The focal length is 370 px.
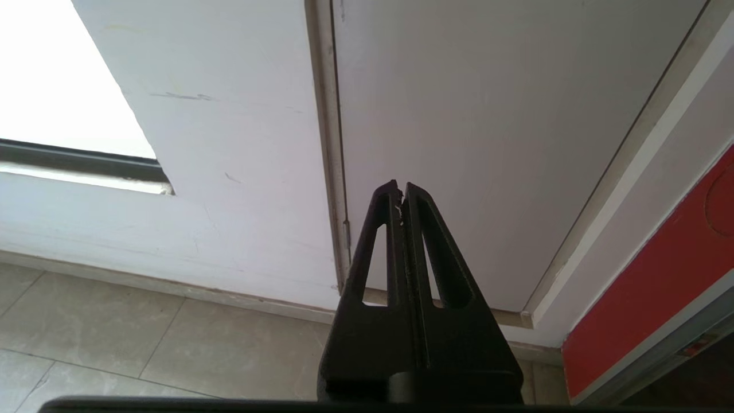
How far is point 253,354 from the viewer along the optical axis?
116.2 cm

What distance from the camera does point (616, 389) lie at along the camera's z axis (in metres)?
0.80

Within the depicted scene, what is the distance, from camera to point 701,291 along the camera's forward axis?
57.2cm

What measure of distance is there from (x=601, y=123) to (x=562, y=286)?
421 millimetres

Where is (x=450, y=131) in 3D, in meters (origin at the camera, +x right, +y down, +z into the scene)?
(0.154, -0.146, 0.691)

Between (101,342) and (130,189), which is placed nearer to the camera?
(130,189)

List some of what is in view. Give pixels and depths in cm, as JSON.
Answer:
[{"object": "white panel", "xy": [487, 114], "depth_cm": 65.2}]

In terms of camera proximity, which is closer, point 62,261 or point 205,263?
point 205,263

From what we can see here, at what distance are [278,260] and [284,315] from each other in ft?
0.94

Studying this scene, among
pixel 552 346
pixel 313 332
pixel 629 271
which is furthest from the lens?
pixel 313 332

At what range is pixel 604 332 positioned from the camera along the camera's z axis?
32.22 inches

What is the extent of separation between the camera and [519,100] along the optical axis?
623mm

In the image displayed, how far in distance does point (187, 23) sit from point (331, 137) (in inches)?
12.18

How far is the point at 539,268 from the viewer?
2.990 feet

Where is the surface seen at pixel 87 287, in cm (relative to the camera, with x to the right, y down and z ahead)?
(-99.3, 27.4, 131.6)

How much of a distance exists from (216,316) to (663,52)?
1.30 m

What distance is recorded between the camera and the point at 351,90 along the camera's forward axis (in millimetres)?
671

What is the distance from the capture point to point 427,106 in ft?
2.18
